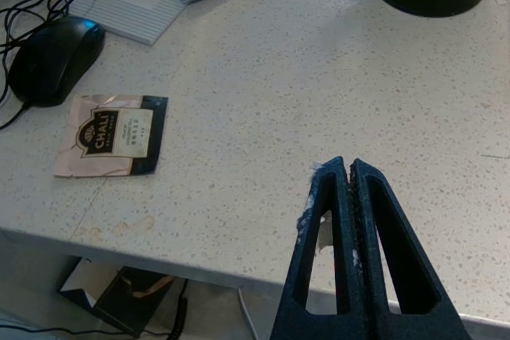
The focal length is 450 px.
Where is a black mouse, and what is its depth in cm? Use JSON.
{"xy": [61, 50], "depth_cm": 45.3}
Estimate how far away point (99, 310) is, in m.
1.018
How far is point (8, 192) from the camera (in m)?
0.409
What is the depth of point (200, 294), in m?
1.295
